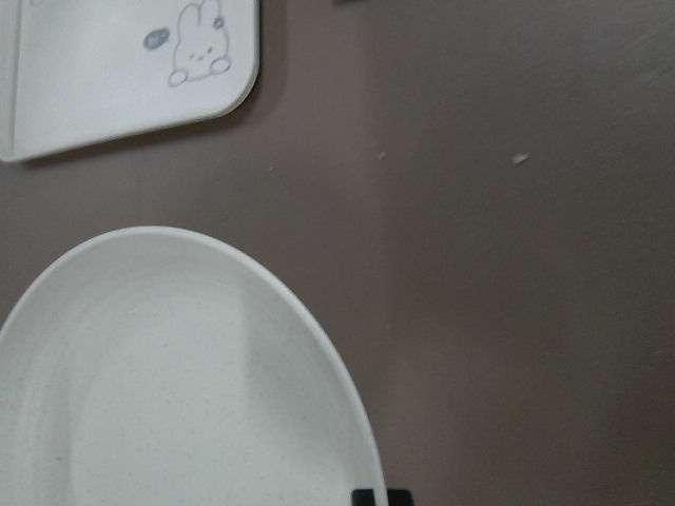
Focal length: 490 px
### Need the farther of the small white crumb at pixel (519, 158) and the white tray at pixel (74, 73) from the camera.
Between the small white crumb at pixel (519, 158) and the white tray at pixel (74, 73), the object deeper in the scene is the white tray.

